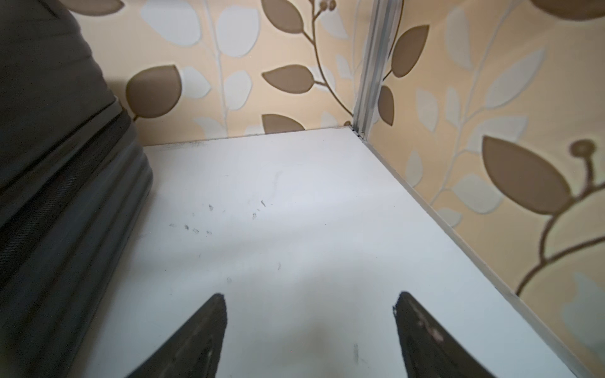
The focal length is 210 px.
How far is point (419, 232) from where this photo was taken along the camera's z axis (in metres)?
0.282

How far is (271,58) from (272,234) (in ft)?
1.084

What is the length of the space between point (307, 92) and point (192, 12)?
242 millimetres

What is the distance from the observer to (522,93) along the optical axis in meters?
0.243

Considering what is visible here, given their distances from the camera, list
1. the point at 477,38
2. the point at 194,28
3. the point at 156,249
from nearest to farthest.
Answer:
the point at 156,249, the point at 477,38, the point at 194,28

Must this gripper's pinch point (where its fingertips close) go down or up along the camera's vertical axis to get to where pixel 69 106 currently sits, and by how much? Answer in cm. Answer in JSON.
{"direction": "up", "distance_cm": 11.3}

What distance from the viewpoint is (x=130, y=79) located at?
1.229 ft

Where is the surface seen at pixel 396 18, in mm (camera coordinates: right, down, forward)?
(177, -300, 406)

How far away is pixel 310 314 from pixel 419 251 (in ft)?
0.501

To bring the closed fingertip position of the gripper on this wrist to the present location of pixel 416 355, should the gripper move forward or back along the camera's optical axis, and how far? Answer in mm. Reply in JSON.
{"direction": "back", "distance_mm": 23}

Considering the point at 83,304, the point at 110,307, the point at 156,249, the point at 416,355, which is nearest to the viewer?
the point at 416,355

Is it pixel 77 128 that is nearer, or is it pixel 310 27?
pixel 77 128

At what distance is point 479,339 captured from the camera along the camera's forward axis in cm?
19.2

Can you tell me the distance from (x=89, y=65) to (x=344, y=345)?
0.344m

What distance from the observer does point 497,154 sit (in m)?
0.275

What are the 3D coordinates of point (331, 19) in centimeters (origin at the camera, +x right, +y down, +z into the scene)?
(5.2, -29.9, 40.6)

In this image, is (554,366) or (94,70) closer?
(554,366)

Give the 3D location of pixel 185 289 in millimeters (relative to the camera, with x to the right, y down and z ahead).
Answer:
(-120, 97, 213)

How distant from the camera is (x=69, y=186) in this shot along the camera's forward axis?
16.1 cm

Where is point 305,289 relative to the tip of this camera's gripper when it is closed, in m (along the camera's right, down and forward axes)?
(0.001, 0.048, 0.123)

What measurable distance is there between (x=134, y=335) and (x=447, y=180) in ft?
1.440

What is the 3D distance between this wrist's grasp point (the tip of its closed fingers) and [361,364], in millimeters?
126

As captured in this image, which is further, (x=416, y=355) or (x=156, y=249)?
(x=156, y=249)

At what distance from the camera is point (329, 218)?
0.962 ft

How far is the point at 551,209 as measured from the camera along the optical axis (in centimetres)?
23.1

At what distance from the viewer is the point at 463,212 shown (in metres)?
0.331

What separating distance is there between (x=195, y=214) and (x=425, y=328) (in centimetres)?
28.7
